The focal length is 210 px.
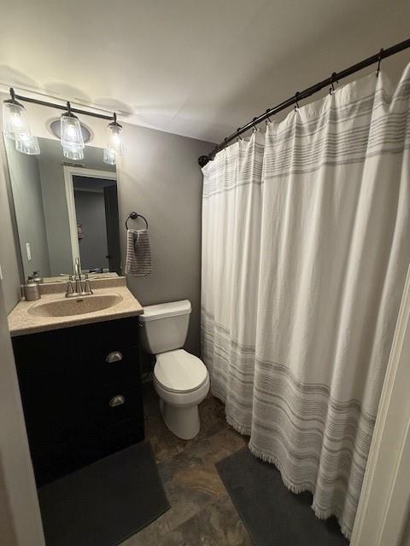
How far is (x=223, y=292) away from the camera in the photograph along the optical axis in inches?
65.7

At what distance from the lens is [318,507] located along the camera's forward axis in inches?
42.2

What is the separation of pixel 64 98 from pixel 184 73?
813mm

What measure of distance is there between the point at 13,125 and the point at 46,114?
0.95 feet

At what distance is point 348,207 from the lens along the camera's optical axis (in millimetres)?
893

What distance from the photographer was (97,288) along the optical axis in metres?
1.68

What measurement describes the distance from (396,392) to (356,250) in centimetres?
51

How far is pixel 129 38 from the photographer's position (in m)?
0.92

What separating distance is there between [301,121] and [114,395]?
5.93 feet

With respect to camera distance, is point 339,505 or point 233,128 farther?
point 233,128

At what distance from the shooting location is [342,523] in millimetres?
1032

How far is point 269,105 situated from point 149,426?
93.5 inches

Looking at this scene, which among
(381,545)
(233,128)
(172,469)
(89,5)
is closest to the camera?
(381,545)

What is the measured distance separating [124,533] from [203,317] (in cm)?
134

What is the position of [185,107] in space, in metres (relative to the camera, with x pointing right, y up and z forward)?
(-0.13, 1.08, 1.40)

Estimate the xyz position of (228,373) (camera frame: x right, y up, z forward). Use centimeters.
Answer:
(18, -75, 161)

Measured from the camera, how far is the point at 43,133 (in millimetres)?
1417

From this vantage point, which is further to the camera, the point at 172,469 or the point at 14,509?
the point at 172,469

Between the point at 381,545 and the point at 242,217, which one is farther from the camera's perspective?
the point at 242,217

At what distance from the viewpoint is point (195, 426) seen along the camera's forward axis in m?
1.52

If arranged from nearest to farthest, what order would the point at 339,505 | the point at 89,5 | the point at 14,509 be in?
the point at 14,509 < the point at 89,5 < the point at 339,505

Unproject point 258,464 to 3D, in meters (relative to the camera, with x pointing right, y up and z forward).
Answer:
(0.33, -1.20, 1.34)

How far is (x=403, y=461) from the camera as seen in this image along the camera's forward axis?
0.52 metres
